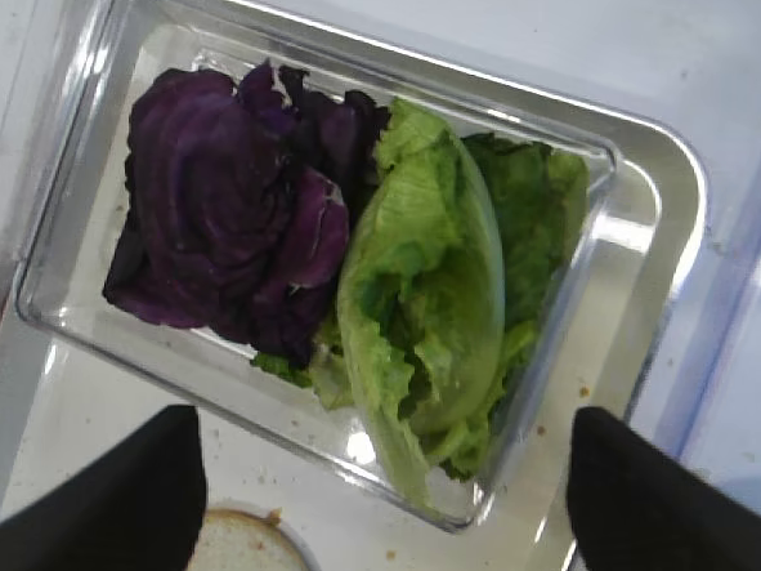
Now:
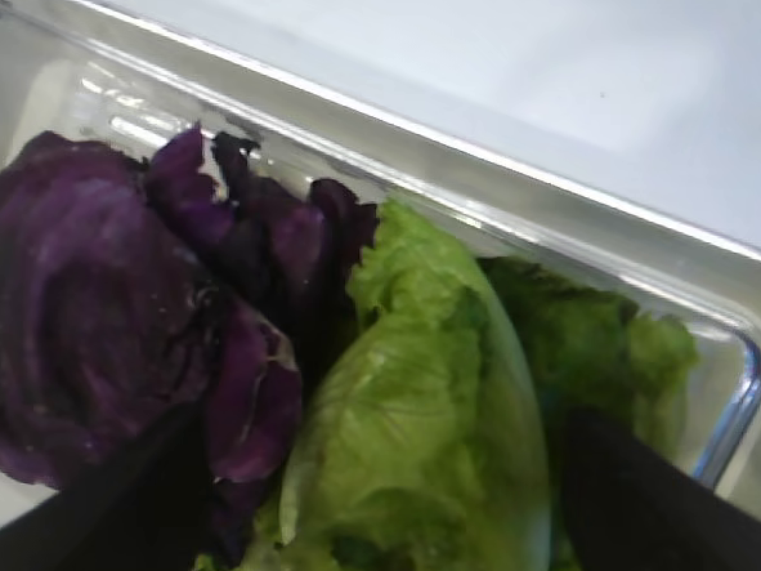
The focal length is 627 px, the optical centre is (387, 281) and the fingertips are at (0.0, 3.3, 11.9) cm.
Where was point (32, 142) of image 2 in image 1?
[162, 75]
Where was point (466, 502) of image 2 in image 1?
[452, 247]
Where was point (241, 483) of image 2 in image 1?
[311, 291]
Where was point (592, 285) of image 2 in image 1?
[525, 140]
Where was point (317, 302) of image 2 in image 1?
[353, 170]
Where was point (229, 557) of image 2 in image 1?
[300, 359]
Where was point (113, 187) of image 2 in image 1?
[222, 97]
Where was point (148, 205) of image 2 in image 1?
[244, 108]
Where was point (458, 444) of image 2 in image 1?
[446, 219]
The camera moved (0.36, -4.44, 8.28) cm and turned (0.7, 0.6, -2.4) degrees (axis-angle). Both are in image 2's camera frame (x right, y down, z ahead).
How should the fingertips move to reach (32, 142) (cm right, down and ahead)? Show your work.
Same point in image 1: (162, 75)
Lens distortion: small
Corrected for the turn = (162, 75) rotated by (-0.7, -0.6, 2.4) degrees = (164, 73)
Disparity in x = 164 - 32 = 132 px
Pixels from centre = 164 - 387 = -223 px
Depth = (focal length * move right - pixels from centre * move ahead) / disparity = (627 * 0.36 - (-223) * 8.28) / 132 = (225.72 - (-1846.44)) / 132 = 2072.16 / 132 = 15.7 cm
Right of the camera = (x - centre x) * depth / focal length = (32 - 387) * 15.7 / 627 = -8.9 cm
Down from the camera = (y - centre y) * depth / focal length = (142 - 281) * 15.7 / 627 = -3.5 cm
Offset = (right, down, depth) - fingertips = (-8.9, -3.5, 15.7) - (0.0, 3.3, 11.9) = (-8.9, -6.8, 3.8) cm
Between the fingers? no
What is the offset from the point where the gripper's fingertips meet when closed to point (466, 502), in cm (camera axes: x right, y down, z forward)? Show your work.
Same point in image 1: (452, 247)
Lens distortion: small
Corrected for the turn = (452, 247) rotated by (-0.7, -0.6, 2.4) degrees = (447, 257)
Disparity in y = 257 - 502 = -245 px
Pixels from centre = 257 - 281 = -24 px
Depth = (focal length * move down - pixels from centre * move ahead) / disparity = (627 * (-4.44) - (-24) * 8.28) / (-245) = (-2783.88 - (-198.72)) / (-245) = -2585.16 / (-245) = 10.6 cm
Right of the camera = (x - centre x) * depth / focal length = (466 - 387) * 10.6 / 627 = 1.3 cm
Down from the camera = (y - centre y) * depth / focal length = (502 - 281) * 10.6 / 627 = 3.7 cm
Offset = (right, down, depth) - fingertips = (1.3, 3.7, 10.6) - (0.0, 3.3, 11.9) = (1.3, 0.4, -1.3) cm
Between the fingers? yes
